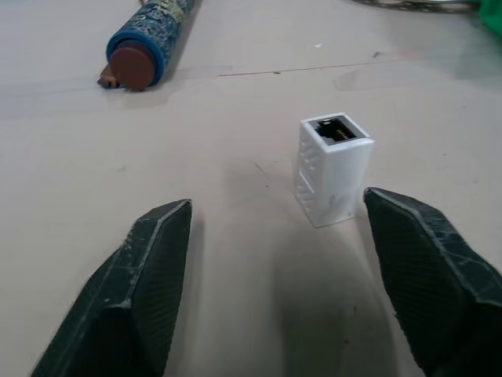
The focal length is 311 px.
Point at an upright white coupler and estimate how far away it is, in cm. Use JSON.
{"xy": [332, 167], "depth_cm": 9.6}
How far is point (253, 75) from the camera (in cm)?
19.9
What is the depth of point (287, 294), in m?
0.094
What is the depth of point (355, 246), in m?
0.107
